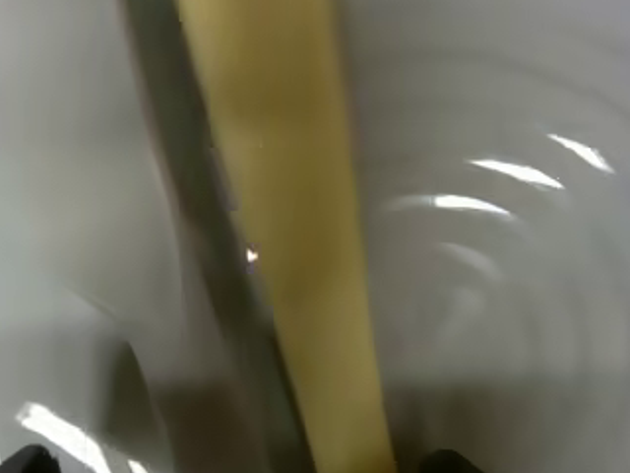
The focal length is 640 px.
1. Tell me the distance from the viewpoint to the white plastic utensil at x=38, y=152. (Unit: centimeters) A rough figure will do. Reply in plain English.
The distance between the lens and the white plastic utensil at x=38, y=152 is 9 centimeters.
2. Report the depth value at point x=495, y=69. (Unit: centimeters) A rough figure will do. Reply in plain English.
The range from the camera to point x=495, y=69 is 9 centimeters.
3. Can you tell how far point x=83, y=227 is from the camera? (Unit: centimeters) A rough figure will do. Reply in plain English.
The distance between the lens and point x=83, y=227 is 9 centimeters.
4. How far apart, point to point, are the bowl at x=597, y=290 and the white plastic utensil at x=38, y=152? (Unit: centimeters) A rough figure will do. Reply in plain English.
distance from the bowl at x=597, y=290 to the white plastic utensil at x=38, y=152 is roughly 8 centimeters
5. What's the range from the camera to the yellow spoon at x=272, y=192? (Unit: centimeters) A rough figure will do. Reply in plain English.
Measured from the camera, the yellow spoon at x=272, y=192 is 9 centimeters away.
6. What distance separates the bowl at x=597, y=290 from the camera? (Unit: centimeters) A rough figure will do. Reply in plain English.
The camera is separated from the bowl at x=597, y=290 by 10 centimeters.
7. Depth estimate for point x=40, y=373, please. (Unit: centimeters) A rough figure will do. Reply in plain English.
In camera coordinates, point x=40, y=373 has a depth of 10 centimeters.
